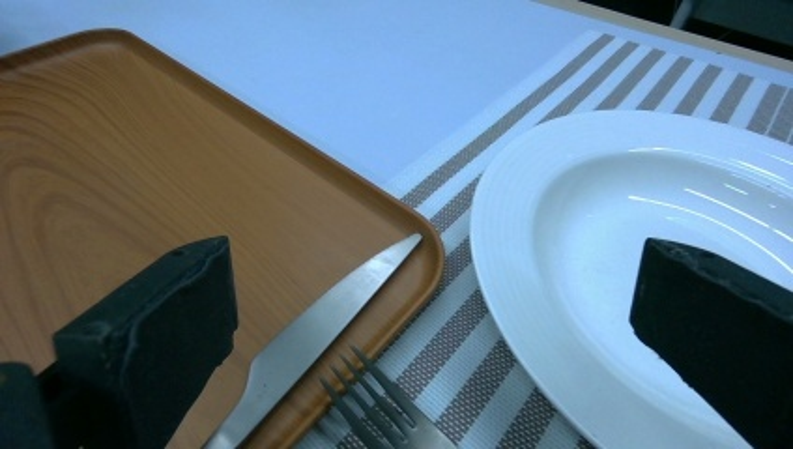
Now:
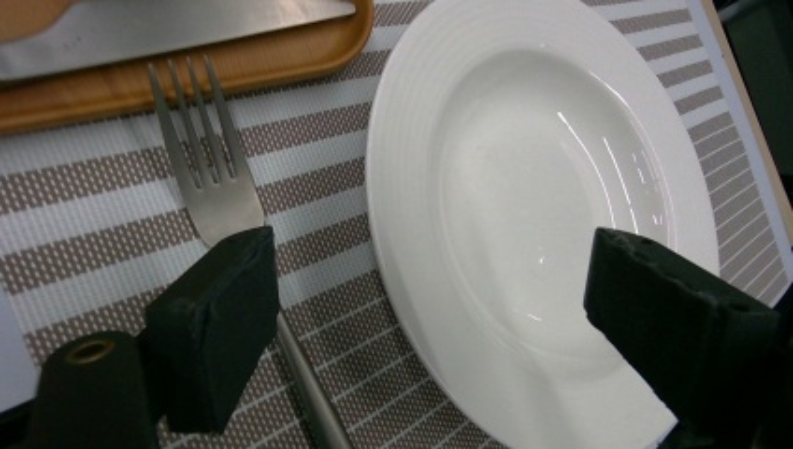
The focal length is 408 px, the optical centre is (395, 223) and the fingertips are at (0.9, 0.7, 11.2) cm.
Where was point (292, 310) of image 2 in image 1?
out of view
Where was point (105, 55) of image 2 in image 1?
[284, 386]
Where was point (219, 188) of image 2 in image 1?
[408, 442]
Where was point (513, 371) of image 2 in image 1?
out of view
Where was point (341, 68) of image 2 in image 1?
[440, 283]
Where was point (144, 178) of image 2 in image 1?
out of view
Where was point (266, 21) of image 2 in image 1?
[369, 287]
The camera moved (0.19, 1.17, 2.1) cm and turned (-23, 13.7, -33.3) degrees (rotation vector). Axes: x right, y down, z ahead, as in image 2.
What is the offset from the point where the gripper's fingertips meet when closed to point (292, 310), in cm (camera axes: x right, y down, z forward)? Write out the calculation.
In image 1: out of view, so can't triangulate
Depth by eye ≈ 14.7 cm
Right of the camera = (x - centre x) · depth / focal length = (292 - 395) · 14.7 / 408 = -3.7 cm
Down from the camera = (y - centre y) · depth / focal length = (310 - 223) · 14.7 / 408 = 3.1 cm
From the fingertips = (right, down, depth) - fingertips = (-3.7, 3.1, 14.7) - (0.9, 0.7, 11.2) = (-4.6, 2.4, 3.5) cm
Would the fingertips close on that exact spot? no
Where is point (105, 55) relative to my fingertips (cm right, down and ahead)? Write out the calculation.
In image 1: (284, 386)
Lens distortion: small
Without the rotation = (284, 386) rotated by (23, -13.7, 33.3) degrees = (150, 109)
Disparity in y = 109 - 55 = 54 px
Pixels from centre = 109 - 223 = -114 px
Depth = (focal length · move down - pixels from centre · move ahead) / disparity = (408 · 1.17 - (-114) · 2.1) / 54 = (477.36 - (-239.4)) / 54 = 716.76 / 54 = 13.3 cm
Right of the camera ≈ -9.6 cm
Down from the camera ≈ -5.6 cm
From the fingertips = (right, down, depth) - fingertips = (-9.6, -5.6, 13.3) - (0.9, 0.7, 11.2) = (-10.5, -6.3, 2.1) cm
Would the fingertips close on that exact spot? no
